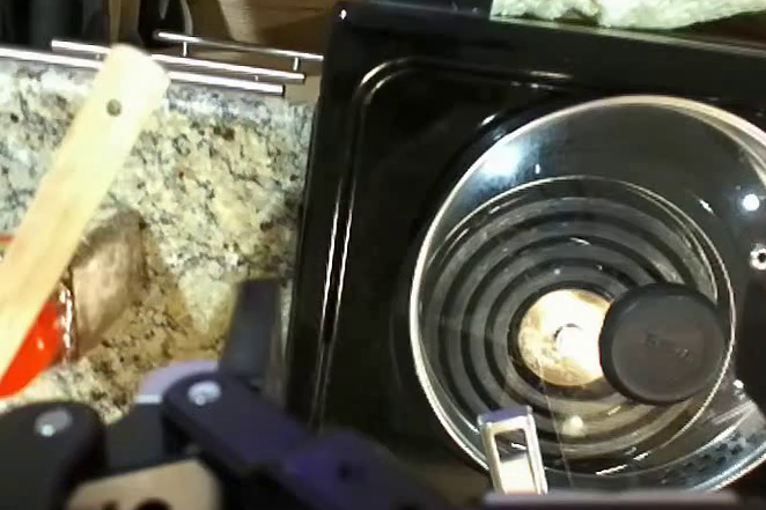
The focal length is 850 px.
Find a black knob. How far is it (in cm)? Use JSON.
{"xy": [664, 342], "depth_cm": 35.1}
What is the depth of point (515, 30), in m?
0.404
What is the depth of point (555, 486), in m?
0.450
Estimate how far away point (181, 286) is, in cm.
50.5
